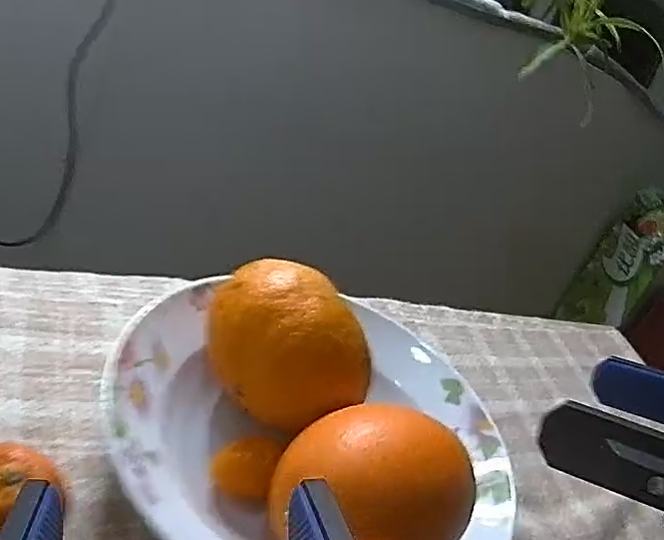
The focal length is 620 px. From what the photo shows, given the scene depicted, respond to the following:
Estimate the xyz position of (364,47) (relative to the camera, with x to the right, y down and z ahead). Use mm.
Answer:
(41, -223, 594)

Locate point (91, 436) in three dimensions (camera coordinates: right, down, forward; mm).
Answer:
(-94, 66, 222)

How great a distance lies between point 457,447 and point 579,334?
33.1 centimetres

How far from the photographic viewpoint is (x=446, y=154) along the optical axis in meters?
0.719

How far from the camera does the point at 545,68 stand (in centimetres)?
69.8

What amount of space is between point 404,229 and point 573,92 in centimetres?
29.6

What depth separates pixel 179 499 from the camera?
19.4 centimetres

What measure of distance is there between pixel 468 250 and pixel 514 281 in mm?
138

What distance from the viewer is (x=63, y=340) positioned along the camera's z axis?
25.7cm

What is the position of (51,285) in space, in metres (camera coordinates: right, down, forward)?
(-0.140, 0.006, 0.284)

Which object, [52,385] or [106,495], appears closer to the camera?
[106,495]

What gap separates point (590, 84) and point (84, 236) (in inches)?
25.43

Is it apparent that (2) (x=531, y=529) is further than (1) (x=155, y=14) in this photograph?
No

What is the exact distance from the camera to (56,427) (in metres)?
0.219

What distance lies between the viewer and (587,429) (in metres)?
0.156

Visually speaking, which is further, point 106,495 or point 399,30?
point 399,30

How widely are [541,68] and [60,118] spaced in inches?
21.64

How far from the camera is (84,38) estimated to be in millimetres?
467

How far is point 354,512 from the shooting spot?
0.580 feet

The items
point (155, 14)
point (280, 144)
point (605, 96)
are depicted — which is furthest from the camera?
point (605, 96)

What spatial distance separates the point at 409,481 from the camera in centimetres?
18.5

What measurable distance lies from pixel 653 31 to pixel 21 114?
2.020 meters

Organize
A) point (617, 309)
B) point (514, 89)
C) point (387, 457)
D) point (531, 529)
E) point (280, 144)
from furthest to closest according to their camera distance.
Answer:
point (617, 309) → point (514, 89) → point (280, 144) → point (531, 529) → point (387, 457)
